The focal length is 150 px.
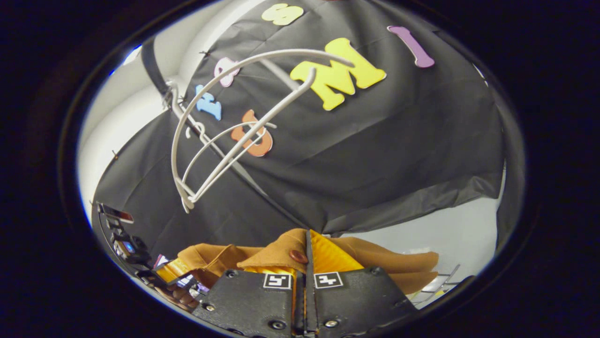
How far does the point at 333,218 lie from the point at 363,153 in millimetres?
761

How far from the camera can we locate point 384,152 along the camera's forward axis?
2.330ft

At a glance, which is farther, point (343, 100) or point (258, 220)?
point (258, 220)

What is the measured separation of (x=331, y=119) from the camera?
2.242ft

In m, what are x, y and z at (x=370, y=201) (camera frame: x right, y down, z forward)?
(0.500, 0.237, 0.995)

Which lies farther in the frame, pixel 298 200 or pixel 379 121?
pixel 298 200

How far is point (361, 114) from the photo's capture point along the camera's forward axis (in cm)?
61.8

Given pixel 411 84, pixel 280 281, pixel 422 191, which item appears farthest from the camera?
pixel 422 191

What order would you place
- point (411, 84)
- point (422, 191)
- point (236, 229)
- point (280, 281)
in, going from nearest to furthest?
1. point (280, 281)
2. point (411, 84)
3. point (422, 191)
4. point (236, 229)

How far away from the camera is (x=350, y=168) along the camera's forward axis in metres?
0.843

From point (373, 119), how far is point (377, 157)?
0.242 m

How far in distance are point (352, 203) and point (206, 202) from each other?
1196 millimetres

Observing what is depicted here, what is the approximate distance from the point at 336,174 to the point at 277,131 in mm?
459

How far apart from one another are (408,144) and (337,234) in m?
1.083

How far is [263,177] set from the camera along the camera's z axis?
3.674 ft

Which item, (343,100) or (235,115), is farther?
(235,115)

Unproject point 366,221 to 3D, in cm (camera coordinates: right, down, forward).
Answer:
(55.3, 46.8, 113.6)

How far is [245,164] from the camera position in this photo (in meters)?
1.080

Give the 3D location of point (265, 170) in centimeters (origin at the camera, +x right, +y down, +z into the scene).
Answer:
(-25.4, -2.1, 104.9)

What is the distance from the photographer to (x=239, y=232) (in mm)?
1126

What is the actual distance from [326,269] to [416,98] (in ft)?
2.579

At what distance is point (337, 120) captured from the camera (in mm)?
681

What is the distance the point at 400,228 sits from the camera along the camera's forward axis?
94.1 centimetres
